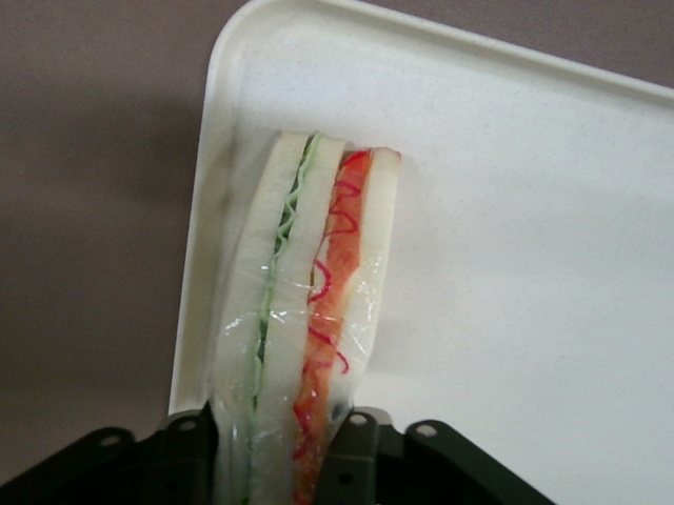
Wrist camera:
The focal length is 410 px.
At what distance from the camera does the surface at [378, 329] appear (inches)?
=> around 7.7 in
Need depth of the surface at [345, 135] from the camera. In inches, please.
=> around 6.6 in
Locate a sandwich with one point.
=> [305, 326]
